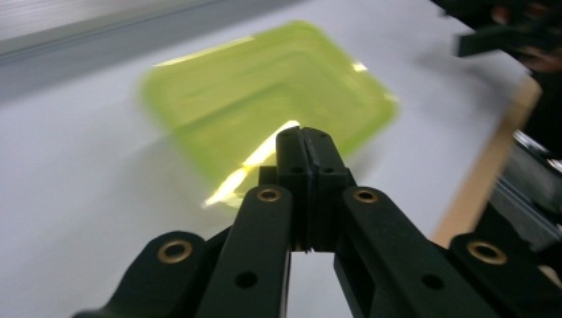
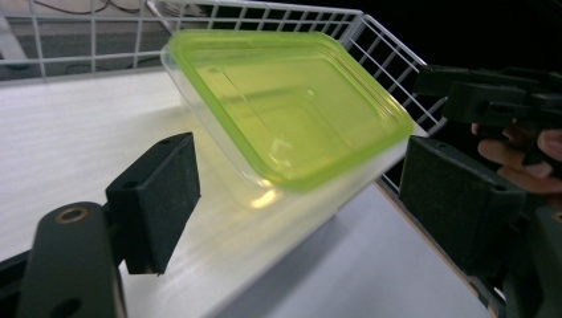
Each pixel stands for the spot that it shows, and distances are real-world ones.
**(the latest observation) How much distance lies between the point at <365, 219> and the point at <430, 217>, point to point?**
About 42.0 cm

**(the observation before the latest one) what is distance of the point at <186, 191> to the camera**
About 18.6 cm

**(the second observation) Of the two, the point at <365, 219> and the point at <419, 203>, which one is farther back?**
The point at <365, 219>

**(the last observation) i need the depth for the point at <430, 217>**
About 9.5 cm

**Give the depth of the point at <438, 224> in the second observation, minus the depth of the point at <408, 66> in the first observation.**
-24.5 cm

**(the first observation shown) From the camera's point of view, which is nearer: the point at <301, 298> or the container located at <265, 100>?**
The point at <301, 298>

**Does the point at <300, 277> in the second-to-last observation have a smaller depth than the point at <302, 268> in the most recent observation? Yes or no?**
Yes

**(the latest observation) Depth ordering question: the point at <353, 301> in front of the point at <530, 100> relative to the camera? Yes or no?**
No

